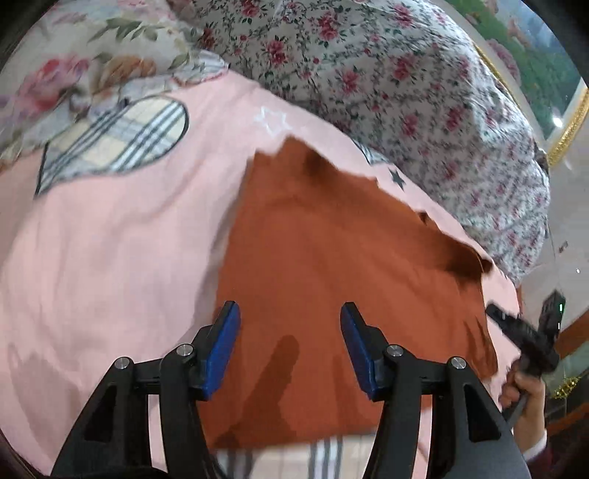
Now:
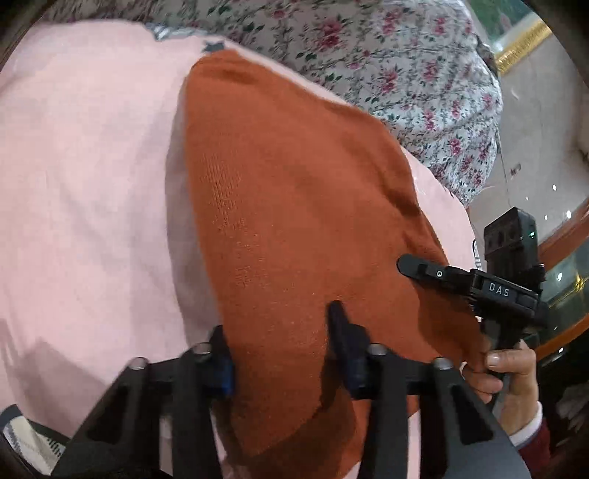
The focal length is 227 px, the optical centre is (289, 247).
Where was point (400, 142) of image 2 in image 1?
[476, 238]
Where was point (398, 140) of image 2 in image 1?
[475, 237]
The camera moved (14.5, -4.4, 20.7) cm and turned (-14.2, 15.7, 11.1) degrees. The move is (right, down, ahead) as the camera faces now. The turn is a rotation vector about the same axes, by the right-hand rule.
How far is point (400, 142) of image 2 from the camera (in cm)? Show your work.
Same point in image 1: (476, 238)
Lens distortion: too large to triangulate
Depth by eye: about 35.7 cm
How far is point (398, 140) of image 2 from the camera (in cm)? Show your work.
Same point in image 1: (475, 237)
Lens distortion: too large to triangulate
Depth by eye: about 35.5 cm
